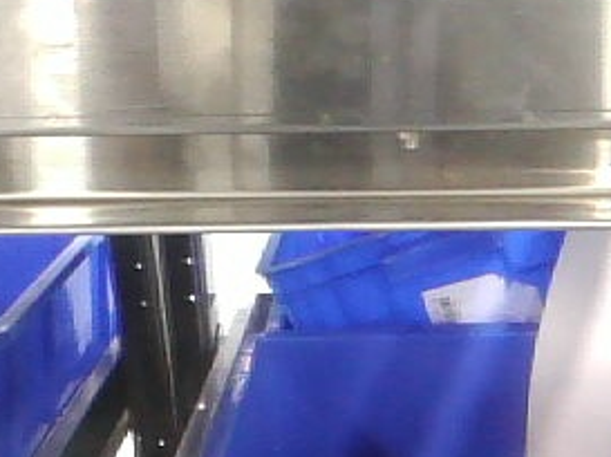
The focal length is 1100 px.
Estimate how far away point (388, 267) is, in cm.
95.0
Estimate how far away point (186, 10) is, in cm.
30.7
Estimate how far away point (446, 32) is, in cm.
31.0
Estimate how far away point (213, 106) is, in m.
0.314
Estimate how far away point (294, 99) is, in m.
0.315
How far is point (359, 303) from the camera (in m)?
0.974
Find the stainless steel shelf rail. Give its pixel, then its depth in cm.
(381, 50), 31.2 cm
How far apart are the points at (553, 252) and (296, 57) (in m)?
0.657
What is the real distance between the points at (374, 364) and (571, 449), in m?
0.178
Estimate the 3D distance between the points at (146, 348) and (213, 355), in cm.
8.5
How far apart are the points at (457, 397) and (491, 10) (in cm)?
66.9
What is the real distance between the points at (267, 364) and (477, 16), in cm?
66.6
